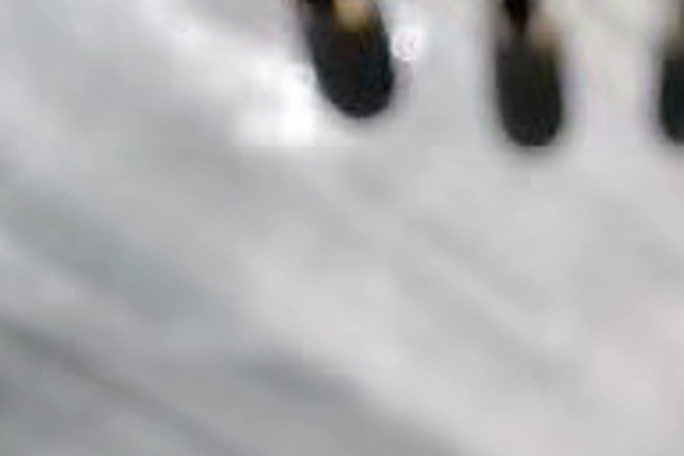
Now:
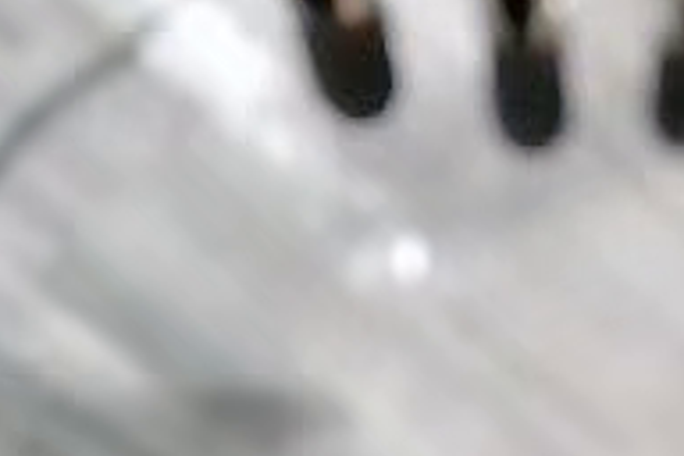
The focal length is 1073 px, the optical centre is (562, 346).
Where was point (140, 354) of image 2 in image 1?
[11, 227]
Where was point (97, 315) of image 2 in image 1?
out of view
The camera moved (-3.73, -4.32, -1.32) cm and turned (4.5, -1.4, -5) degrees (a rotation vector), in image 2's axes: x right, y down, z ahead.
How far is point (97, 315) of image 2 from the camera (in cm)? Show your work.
Same point in image 1: out of view, so can't triangulate
Depth ≈ 56.3 cm
